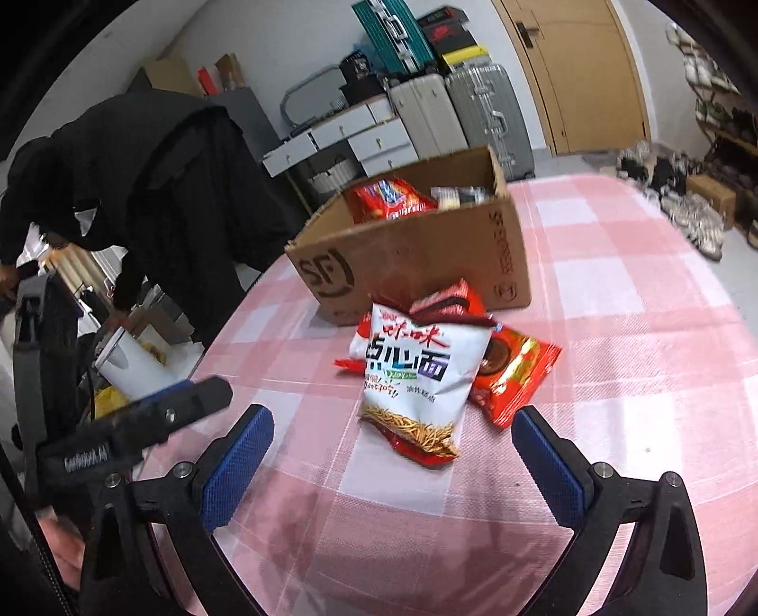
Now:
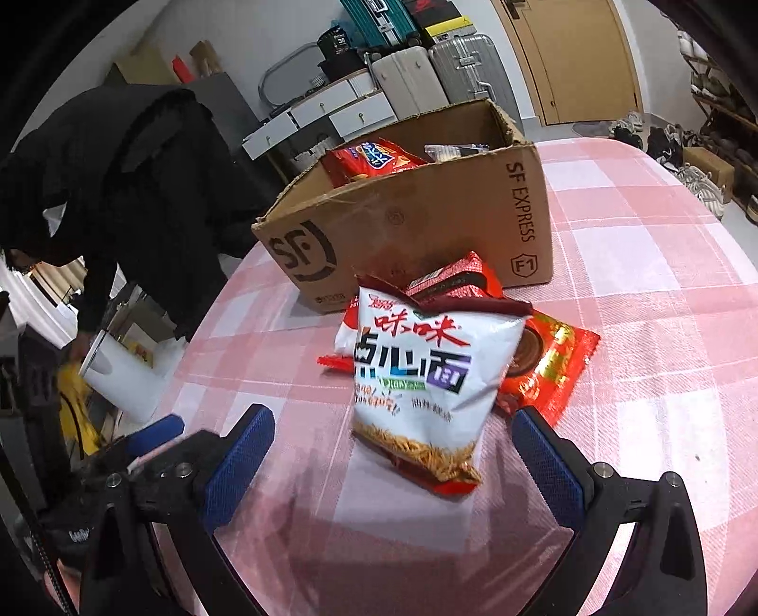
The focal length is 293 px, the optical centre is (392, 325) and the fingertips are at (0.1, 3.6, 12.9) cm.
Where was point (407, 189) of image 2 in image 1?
[412, 230]
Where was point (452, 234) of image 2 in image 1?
[447, 265]
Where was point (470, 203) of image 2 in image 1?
[460, 243]
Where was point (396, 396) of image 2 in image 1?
[395, 384]
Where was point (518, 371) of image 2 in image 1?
[490, 372]
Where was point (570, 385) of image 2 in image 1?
[532, 386]
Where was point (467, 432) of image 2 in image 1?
[447, 412]
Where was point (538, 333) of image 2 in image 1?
[508, 344]
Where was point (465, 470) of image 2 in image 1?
[446, 445]
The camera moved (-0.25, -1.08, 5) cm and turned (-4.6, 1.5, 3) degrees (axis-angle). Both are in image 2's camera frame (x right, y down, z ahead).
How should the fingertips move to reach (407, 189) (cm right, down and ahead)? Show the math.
In image 1: (412, 230)
Lens distortion: too large to triangulate
Depth by eye ≈ 15.5 cm
Right of the camera ≈ 0.9 cm
Down from the camera ≈ -7.8 cm
Offset = (right, down, depth) - fingertips = (0.9, -7.8, 15.5) - (0.1, 3.6, 12.9) = (0.8, -11.4, 2.6) cm
Is that point where the fingertips would close? no
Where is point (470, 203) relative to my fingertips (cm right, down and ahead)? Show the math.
In image 1: (460, 243)
Lens distortion: too large to triangulate
Depth by eye ≈ 15.3 cm
Right of the camera ≈ 4.4 cm
Down from the camera ≈ -6.9 cm
Offset = (right, down, depth) - fingertips = (4.4, -6.9, 15.3) - (0.1, 3.6, 12.9) = (4.3, -10.5, 2.4) cm
Is that point where the fingertips would close? no
